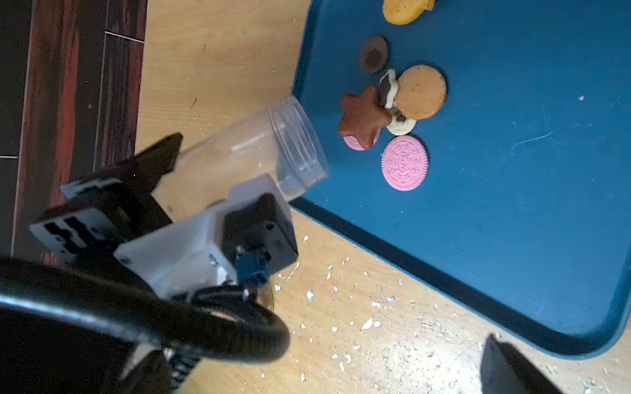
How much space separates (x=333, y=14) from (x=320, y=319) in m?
0.283

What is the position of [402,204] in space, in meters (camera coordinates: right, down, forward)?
(0.073, 0.005, 0.320)

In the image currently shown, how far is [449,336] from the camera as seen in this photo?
301 mm

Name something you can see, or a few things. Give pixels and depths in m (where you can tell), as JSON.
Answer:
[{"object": "seemingly empty jar", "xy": [289, 148]}, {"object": "blue tray", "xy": [566, 166], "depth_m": 0.239}]

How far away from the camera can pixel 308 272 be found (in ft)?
1.318

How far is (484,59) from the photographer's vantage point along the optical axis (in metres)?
0.268

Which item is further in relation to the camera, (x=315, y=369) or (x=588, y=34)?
(x=315, y=369)

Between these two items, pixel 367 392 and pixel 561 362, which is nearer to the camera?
pixel 561 362

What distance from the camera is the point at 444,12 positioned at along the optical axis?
287mm

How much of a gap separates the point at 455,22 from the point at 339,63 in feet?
0.381

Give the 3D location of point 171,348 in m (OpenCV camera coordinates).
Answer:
(-0.036, 0.035, 0.101)

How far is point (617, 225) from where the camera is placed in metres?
0.223

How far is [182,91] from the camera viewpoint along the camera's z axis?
576 mm

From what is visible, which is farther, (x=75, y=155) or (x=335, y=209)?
(x=75, y=155)

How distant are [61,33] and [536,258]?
0.774 metres

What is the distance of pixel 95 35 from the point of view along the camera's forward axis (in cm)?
68.7

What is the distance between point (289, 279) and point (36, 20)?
60.3cm

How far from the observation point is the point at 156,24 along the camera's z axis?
63.8 cm
